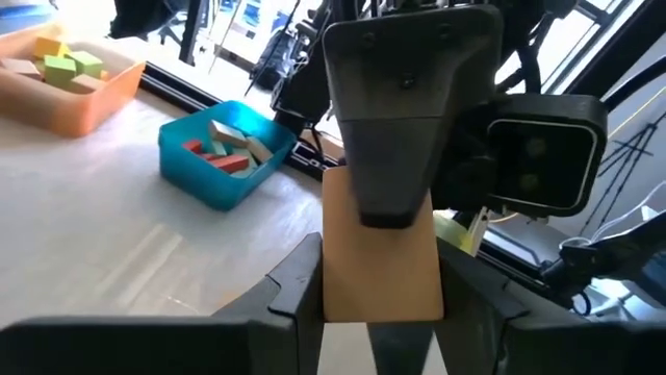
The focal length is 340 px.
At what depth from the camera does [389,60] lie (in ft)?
0.36

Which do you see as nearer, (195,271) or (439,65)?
(439,65)

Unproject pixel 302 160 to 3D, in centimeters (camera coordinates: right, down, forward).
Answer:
(-5.9, -5.3, 59.9)

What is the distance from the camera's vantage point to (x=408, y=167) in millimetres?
79

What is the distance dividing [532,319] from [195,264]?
1.212ft

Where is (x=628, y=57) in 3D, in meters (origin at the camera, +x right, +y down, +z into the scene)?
(0.373, -0.170, 0.426)

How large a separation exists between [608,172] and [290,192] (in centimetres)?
352.1

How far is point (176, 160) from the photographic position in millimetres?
417

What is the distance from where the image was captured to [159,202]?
411mm

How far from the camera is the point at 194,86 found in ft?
2.10

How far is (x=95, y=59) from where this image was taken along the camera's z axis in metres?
0.47

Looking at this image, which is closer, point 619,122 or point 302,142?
point 302,142

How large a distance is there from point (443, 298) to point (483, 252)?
63.1cm

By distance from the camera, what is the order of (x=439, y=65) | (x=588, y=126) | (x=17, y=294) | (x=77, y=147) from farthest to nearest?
(x=77, y=147) → (x=17, y=294) → (x=588, y=126) → (x=439, y=65)

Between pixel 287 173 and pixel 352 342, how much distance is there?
0.30m

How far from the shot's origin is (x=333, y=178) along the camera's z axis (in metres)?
0.09

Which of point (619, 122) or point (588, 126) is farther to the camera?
point (619, 122)

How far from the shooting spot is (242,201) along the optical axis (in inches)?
18.89

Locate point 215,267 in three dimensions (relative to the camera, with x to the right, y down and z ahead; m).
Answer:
(-0.134, 0.085, 0.377)

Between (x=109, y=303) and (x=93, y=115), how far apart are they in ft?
0.86

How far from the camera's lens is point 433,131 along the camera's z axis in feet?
0.28

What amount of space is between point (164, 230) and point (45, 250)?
0.10 meters

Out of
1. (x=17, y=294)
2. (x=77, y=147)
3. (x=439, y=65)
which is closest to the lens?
(x=439, y=65)
